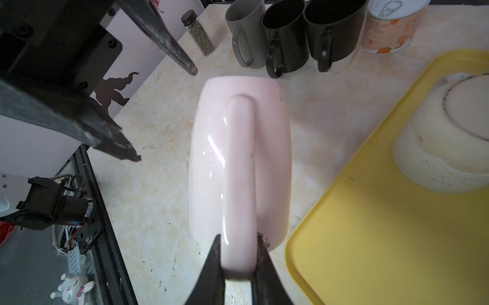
Q: Assuming the mug at column 240, row 167 and the black cup at column 281, row 31 were identical in real size, which would cover more pixels, the mug at column 240, row 167 or the black cup at column 281, row 31?
A: The mug.
Q: If the mug at column 240, row 167 and the small can at column 394, row 17 were lined up directly in front of the lens without changing how far each is from it, which would be at least partly hidden, the small can at column 394, row 17 or the mug at column 240, row 167?
A: The small can.
Q: If you crop this photo from the bottom edge upward, is the mug at column 240, row 167 the last of the two to be cut away, compared with the black cup at column 281, row 31?
A: No.
Q: Suppose the black cup at column 281, row 31 got nudged directly toward the small can at column 394, row 17. Would it move to the left or right in the image?
A: Right.
Q: If rows were numbered upward starting from the bottom edge, which of the black cup at column 281, row 31 or the mug at column 240, row 167 would be in a higher-numbered row?
A: The black cup.
